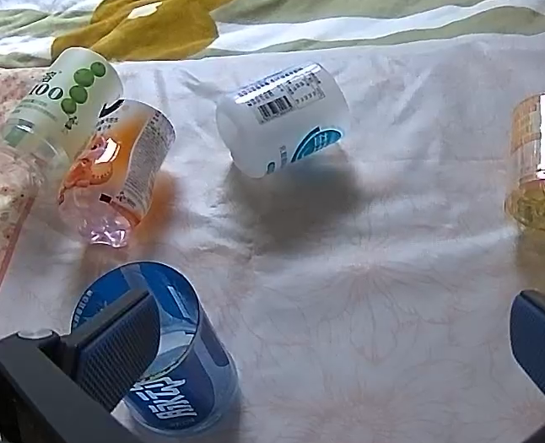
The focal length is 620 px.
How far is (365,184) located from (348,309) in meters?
0.096

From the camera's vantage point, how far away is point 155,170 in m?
0.418

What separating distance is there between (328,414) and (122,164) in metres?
0.195

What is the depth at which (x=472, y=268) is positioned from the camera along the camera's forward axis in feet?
1.237

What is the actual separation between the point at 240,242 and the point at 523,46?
295 millimetres

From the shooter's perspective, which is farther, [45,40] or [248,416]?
[45,40]

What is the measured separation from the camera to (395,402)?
0.332 metres

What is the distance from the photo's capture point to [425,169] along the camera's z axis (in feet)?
1.404

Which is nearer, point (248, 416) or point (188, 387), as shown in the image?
point (188, 387)

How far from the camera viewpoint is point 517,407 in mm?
319

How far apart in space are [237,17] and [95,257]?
0.547 meters

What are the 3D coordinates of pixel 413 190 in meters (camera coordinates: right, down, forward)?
(0.095, -0.021, 0.418)

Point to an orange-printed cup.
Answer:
[116, 171]

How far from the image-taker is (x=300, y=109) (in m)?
0.404

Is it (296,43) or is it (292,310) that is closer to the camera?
(292,310)

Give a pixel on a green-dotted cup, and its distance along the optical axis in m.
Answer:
(62, 116), 0.426 m

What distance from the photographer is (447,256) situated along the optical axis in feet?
1.263

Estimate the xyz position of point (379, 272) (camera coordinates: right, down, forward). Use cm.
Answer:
(6.5, 3.2, 38.4)

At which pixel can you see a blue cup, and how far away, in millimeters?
(175,365), 283 millimeters

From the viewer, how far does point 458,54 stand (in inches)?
19.55
